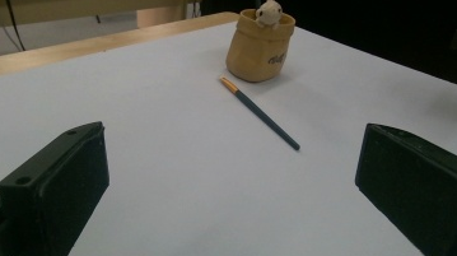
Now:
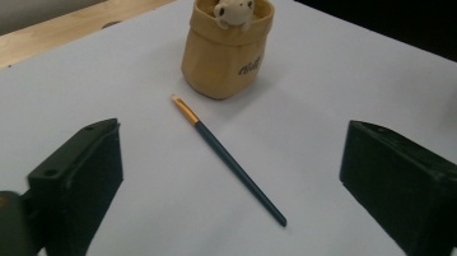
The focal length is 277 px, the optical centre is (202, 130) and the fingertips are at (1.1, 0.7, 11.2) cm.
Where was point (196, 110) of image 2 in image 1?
[236, 84]
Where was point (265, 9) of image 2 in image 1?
[288, 20]
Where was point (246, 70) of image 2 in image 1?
[273, 61]
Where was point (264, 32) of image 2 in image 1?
[287, 34]
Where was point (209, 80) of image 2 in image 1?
[246, 66]
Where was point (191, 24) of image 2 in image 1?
[237, 26]
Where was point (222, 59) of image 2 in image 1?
[257, 49]
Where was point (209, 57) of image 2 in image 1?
[248, 49]
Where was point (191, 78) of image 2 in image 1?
[233, 66]
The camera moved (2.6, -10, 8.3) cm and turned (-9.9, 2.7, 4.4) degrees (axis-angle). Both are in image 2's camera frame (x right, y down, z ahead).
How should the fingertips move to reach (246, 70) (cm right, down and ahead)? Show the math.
In image 1: (273, 61)
Lens distortion: small
With the camera's turn undone = (273, 61) rotated by (9.9, -2.7, -4.4) degrees = (256, 3)
Disparity in y = 3 - 70 = -67 px
Pixels from centre = 3 - 130 = -127 px
Depth = (focal length × move down - pixels from centre × move ahead) / disparity = (277 × (-10) - (-127) × 8.3) / (-67) = (-2770 - (-1054.1)) / (-67) = -1715.9 / (-67) = 25.6 cm
Right of the camera = (x - centre x) × depth / focal length = (246 - 202) × 25.6 / 277 = 4.1 cm
Down from the camera = (y - centre y) × depth / focal length = (70 - 130) × 25.6 / 277 = -5.5 cm
From the fingertips = (right, down, depth) - fingertips = (4.1, -5.5, 25.6) - (1.1, 0.7, 11.2) = (3.0, -6.2, 14.4) cm
Between the fingers? no
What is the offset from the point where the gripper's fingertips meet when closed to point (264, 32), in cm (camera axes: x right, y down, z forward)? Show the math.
In image 1: (287, 34)
Lens distortion: small
With the camera's turn undone = (287, 34) rotated by (9.9, -2.7, -4.4) degrees = (269, -28)
Disparity in y = -28 - 32 = -60 px
Pixels from centre = -28 - 130 = -158 px
Depth = (focal length × move down - pixels from centre × move ahead) / disparity = (277 × (-10) - (-158) × 8.3) / (-60) = (-2770 - (-1311.4)) / (-60) = -1458.6 / (-60) = 24.3 cm
Right of the camera = (x - centre x) × depth / focal length = (264 - 202) × 24.3 / 277 = 5.4 cm
Down from the camera = (y - centre y) × depth / focal length = (32 - 130) × 24.3 / 277 = -8.6 cm
From the fingertips = (right, down, depth) - fingertips = (5.4, -8.6, 24.3) - (1.1, 0.7, 11.2) = (4.3, -9.3, 13.1) cm
Between the fingers? no
